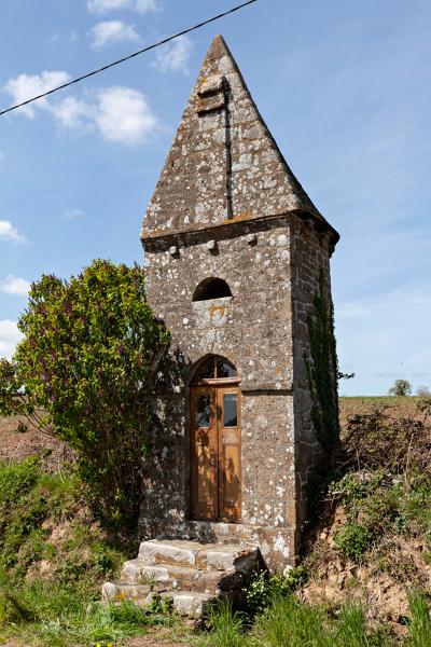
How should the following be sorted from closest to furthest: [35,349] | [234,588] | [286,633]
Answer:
1. [286,633]
2. [234,588]
3. [35,349]

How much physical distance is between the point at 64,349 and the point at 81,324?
18.0 inches

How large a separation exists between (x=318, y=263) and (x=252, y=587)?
4.93 meters

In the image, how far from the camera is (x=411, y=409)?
14.9 m

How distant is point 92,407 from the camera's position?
29.4ft

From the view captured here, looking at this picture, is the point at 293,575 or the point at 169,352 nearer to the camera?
the point at 293,575

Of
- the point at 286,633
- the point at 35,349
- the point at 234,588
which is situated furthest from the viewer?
the point at 35,349

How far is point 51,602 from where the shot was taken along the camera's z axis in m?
8.22

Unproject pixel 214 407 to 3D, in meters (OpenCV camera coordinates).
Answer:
(-0.01, 1.25, 9.25)

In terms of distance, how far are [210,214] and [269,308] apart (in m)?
1.82

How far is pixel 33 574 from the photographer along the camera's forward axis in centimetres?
997

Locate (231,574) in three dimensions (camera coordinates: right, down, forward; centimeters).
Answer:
(19, 308, 763)

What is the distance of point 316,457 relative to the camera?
9156 mm

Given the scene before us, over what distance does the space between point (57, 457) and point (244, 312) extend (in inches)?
223

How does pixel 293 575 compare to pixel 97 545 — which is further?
pixel 97 545

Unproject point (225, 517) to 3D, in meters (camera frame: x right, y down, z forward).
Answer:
(0.15, 2.79, 8.95)

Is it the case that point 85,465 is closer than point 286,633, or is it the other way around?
point 286,633

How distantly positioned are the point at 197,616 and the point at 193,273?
15.9 ft

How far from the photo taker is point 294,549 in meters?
8.18

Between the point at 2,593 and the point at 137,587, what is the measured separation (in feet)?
6.98

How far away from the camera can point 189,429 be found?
9398mm

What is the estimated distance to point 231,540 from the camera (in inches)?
339

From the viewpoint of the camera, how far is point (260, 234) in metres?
9.06
